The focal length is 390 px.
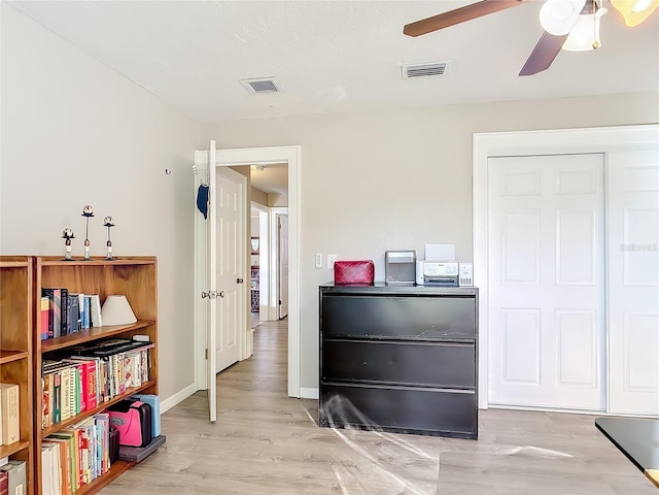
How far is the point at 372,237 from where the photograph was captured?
3361mm

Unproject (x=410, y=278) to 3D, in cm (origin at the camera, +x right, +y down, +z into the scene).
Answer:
(66, 26, 324)

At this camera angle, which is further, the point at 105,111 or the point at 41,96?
the point at 105,111

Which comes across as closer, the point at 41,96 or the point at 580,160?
the point at 41,96

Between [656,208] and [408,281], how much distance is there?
6.44 feet

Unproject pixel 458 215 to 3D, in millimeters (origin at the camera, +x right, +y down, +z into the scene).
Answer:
(1059, -266, 3227)

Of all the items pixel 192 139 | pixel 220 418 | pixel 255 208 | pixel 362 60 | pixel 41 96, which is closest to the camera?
pixel 41 96

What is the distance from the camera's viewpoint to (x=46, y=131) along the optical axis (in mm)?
2121

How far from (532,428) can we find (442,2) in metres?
2.81

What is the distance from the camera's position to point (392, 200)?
3.33 meters

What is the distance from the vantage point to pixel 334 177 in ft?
11.2

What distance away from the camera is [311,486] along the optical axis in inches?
83.8

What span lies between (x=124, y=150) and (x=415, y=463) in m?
2.78

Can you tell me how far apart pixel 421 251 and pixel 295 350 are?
139 cm

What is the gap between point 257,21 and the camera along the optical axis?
2.09 metres

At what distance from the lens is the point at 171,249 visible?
3.27m

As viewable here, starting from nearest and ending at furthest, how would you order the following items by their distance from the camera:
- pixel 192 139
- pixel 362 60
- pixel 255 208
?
pixel 362 60 < pixel 192 139 < pixel 255 208

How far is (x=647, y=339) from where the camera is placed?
9.94 feet

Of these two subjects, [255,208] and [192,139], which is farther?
[255,208]

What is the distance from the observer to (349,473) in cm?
225

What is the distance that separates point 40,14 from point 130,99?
0.78 metres

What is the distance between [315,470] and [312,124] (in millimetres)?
2647

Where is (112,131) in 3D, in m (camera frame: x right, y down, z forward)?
(-1.44, -0.77, 2.62)
